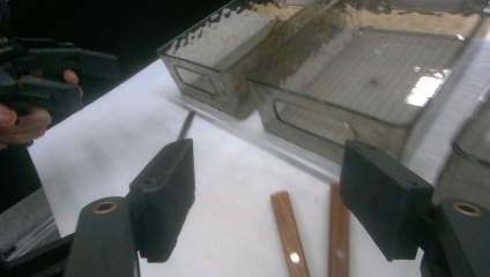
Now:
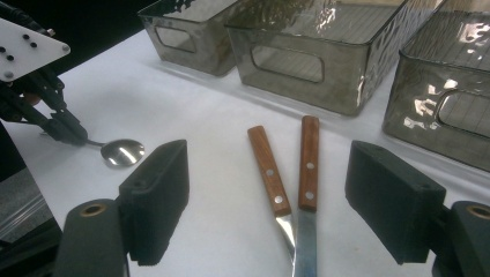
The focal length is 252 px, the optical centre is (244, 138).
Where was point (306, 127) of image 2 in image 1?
[335, 200]
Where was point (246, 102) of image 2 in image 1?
[269, 154]
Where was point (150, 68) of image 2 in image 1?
[171, 104]
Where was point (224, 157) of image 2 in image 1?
[246, 225]
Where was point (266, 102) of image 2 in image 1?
[290, 156]
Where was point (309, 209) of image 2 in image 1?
out of view
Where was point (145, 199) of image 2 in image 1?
on the gripper
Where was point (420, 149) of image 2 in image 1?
hidden
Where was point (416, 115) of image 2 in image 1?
hidden
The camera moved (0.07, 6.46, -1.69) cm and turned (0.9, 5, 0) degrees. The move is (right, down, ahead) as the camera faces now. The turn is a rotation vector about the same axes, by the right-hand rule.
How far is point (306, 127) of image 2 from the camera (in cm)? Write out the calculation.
Match in image 1: (335, 200)
Lens distortion: small
Corrected for the turn = (335, 200) rotated by (-0.9, -5, 0) degrees = (311, 202)
Disparity in y = 202 − 127 = 75 px
Pixels from centre = 202 − 138 = 64 px
Depth = (focal length × move down − pixels from centre × move ahead) / disparity = (252 × 6.46 − 64 × (-1.69)) / 75 = (1627.92 − (-108.16)) / 75 = 1736.08 / 75 = 23.1 cm
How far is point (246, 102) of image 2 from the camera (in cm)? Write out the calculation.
Match in image 1: (269, 154)
Lens distortion: small
Corrected for the turn = (269, 154) rotated by (-0.9, -5, 0) degrees = (247, 158)
Disparity in y = 158 − 102 = 56 px
Pixels from centre = 158 − 138 = 20 px
Depth = (focal length × move down − pixels from centre × move ahead) / disparity = (252 × 6.46 − 20 × (-1.69)) / 56 = (1627.92 − (-33.8)) / 56 = 1661.72 / 56 = 29.7 cm
